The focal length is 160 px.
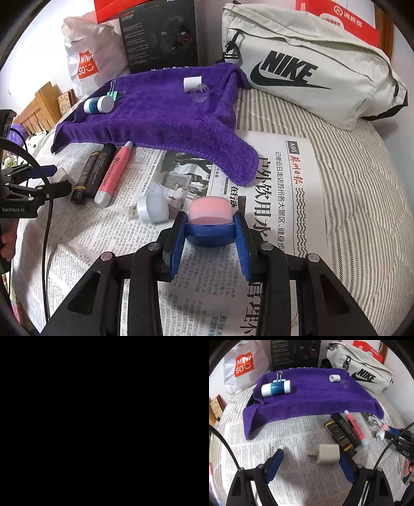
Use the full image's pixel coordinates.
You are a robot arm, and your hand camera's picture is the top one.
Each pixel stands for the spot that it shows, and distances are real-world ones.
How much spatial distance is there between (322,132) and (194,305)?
0.864 ft

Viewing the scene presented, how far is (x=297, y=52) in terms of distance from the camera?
16.4 centimetres

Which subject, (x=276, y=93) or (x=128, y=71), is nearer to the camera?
(x=276, y=93)

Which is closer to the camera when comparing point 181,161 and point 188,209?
point 188,209

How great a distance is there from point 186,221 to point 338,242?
140 mm

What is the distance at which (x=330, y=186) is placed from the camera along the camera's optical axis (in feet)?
0.46

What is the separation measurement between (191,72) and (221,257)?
1.061 feet

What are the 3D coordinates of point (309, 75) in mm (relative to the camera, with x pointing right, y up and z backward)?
(153, 154, -174)

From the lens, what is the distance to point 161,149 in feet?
0.59

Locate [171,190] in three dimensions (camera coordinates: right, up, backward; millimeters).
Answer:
(-37, -14, -147)

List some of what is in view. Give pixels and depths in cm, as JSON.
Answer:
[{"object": "white USB plug adapter", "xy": [153, 211], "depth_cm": 12.1}]

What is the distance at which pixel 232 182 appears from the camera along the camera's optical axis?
0.15m

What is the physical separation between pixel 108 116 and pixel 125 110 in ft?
0.12

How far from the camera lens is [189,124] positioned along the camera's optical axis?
0.14 meters

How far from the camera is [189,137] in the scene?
155 mm

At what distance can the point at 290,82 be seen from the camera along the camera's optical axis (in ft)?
0.67

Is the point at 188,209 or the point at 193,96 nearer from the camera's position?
the point at 188,209

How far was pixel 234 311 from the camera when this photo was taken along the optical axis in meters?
0.08
